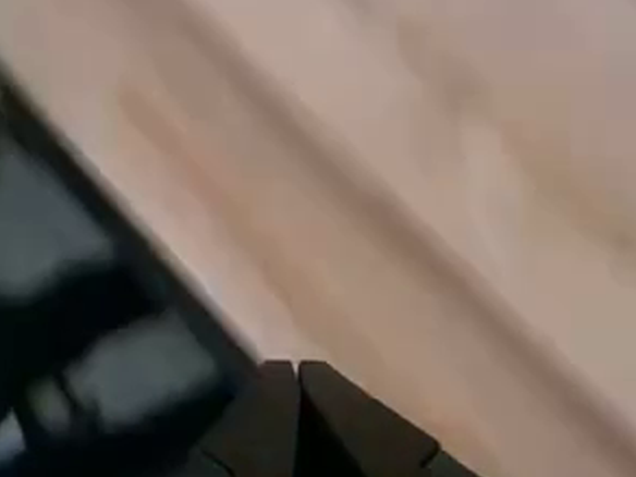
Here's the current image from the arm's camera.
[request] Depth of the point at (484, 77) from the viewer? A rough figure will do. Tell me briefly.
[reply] Roughly 0.21 m.
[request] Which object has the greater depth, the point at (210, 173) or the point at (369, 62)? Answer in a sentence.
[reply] The point at (210, 173) sits farther back.
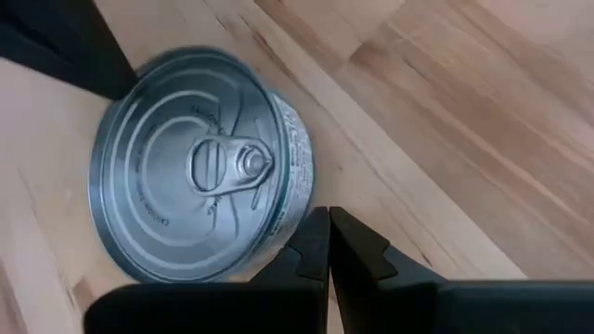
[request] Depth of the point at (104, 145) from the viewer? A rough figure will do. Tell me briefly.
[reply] Roughly 0.12 m.
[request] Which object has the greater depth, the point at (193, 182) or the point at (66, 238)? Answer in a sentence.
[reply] The point at (66, 238) sits farther back.
